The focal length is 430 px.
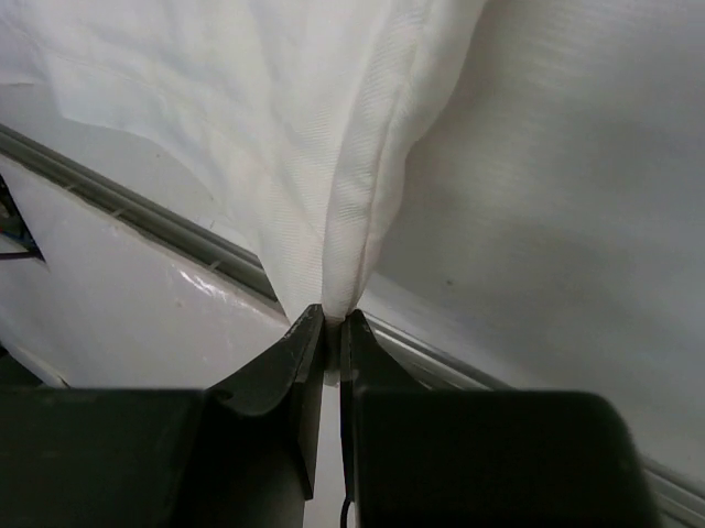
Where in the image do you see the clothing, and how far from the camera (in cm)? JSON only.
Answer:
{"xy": [277, 132], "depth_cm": 17.5}

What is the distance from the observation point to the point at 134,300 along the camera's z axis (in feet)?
1.17

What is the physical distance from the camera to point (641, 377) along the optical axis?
0.15 meters

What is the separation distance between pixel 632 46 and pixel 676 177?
0.04 meters

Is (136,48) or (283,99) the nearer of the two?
(283,99)

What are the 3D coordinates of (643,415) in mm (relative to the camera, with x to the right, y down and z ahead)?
(112, 56, 164)

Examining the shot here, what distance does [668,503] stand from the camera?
182 millimetres

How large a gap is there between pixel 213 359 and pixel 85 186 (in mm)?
157

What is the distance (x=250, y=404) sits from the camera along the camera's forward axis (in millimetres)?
69

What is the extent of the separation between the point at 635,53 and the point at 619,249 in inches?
2.23

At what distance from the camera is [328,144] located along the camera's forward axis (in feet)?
0.52

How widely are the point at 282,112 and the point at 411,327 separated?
0.11 m

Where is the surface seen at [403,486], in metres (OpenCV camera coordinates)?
(0.004, 0.015, 0.030)

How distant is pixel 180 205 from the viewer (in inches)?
9.99

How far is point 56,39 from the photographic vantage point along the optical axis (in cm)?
22.7

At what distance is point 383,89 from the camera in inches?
4.71

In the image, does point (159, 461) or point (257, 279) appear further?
point (257, 279)

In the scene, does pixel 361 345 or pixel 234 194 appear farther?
pixel 234 194
